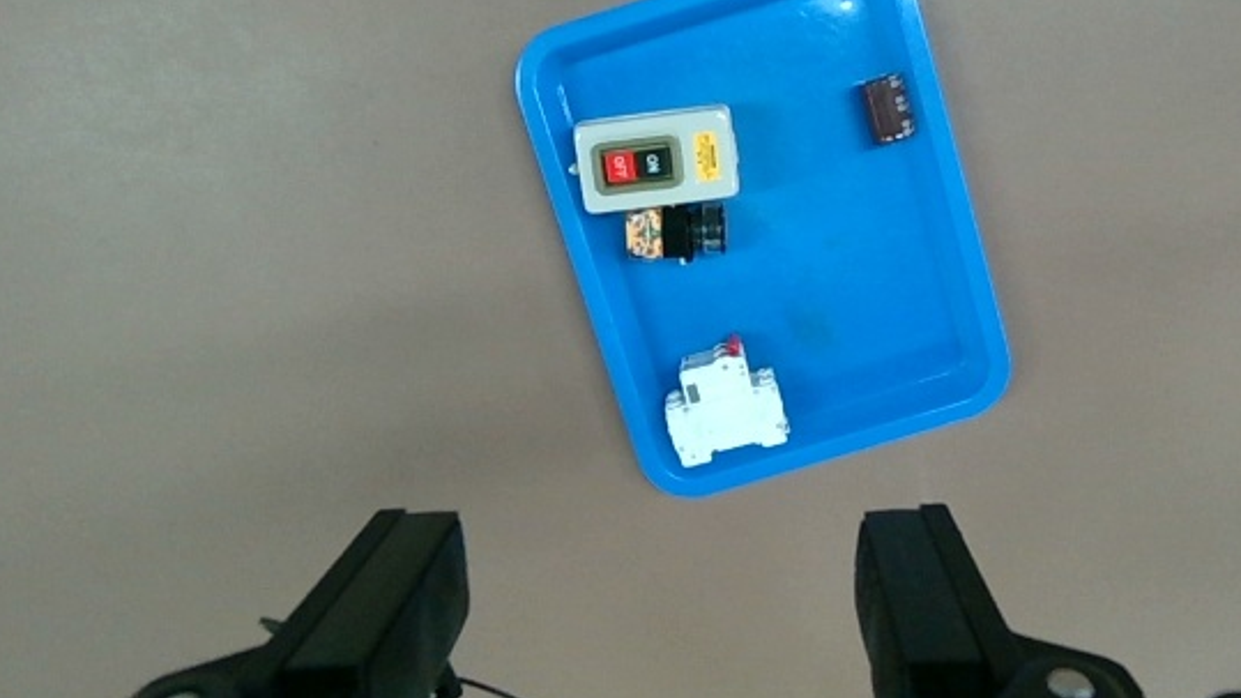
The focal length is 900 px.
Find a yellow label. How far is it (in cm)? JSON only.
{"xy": [707, 162], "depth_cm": 55.9}
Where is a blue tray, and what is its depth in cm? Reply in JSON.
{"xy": [853, 284], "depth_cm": 62.6}
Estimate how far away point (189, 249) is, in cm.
61.5
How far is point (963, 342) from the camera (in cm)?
62.7
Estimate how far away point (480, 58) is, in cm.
59.8
